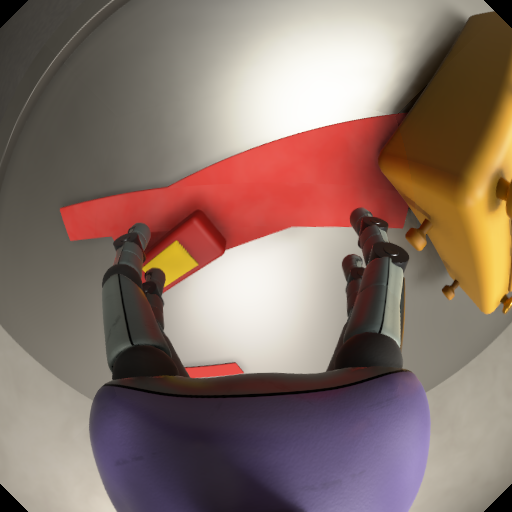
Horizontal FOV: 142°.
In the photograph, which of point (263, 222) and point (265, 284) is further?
point (265, 284)

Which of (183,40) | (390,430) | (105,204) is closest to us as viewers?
(390,430)

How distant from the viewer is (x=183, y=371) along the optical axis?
0.077m

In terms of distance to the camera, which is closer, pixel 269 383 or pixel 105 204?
pixel 269 383

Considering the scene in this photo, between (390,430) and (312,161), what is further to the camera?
(312,161)

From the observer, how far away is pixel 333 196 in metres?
0.195

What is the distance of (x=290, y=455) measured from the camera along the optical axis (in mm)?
18

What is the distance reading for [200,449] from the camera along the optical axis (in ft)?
0.064

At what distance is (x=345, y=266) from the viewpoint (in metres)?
0.137

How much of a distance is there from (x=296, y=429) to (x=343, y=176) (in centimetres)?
21.0

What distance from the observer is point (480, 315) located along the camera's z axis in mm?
413

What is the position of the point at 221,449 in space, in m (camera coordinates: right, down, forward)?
(-0.005, 0.027, 0.020)

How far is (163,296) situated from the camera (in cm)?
26.7

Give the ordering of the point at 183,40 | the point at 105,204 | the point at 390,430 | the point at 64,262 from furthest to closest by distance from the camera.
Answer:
1. the point at 64,262
2. the point at 105,204
3. the point at 183,40
4. the point at 390,430

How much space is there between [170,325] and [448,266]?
0.453 metres

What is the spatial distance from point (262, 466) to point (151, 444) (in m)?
0.018

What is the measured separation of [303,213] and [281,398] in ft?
0.636

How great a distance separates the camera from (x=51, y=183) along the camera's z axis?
0.540 feet

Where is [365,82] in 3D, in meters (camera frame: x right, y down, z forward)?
(0.109, -0.174, 0.133)

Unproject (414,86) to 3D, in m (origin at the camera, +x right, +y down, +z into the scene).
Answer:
(0.179, -0.191, 0.125)

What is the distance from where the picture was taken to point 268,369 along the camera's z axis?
1.268 feet

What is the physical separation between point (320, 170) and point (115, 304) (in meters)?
0.193

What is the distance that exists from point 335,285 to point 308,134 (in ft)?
0.638
